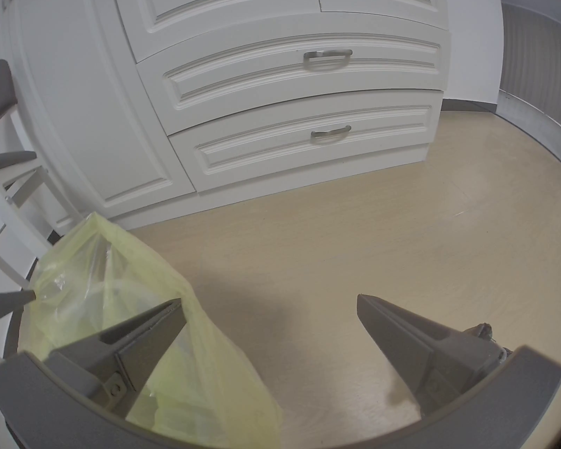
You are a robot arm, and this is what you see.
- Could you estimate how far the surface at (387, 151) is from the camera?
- 19.6 inches
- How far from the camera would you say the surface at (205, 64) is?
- 10.4 inches
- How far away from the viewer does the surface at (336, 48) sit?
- 10.7 inches
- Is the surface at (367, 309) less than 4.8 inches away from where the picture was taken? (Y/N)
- Y
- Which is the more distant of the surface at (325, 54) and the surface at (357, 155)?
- the surface at (357, 155)
